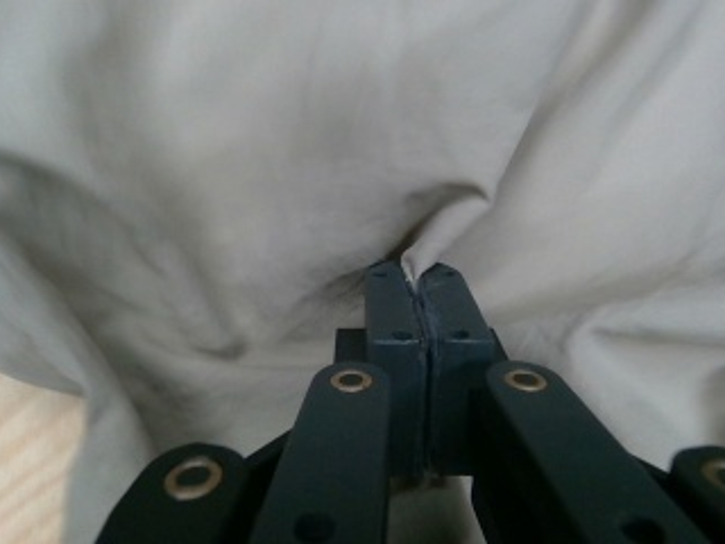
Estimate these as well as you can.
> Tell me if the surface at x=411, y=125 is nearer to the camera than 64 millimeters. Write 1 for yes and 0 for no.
0
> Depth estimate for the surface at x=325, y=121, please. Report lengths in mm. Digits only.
111
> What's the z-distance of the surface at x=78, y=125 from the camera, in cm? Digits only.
10.4
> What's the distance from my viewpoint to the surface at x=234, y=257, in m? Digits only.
0.108
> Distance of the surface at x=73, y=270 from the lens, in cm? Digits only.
10.7
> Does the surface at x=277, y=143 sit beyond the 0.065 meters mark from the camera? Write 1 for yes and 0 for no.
1
